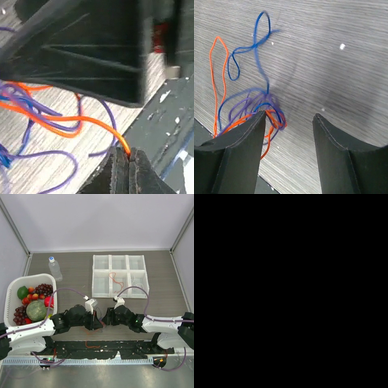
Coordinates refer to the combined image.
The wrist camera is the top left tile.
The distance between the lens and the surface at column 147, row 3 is 11.8cm.
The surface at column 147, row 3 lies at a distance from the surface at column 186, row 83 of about 21.0cm.
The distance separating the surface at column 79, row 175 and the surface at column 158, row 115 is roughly 9.2cm.
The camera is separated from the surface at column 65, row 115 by 24.4cm.
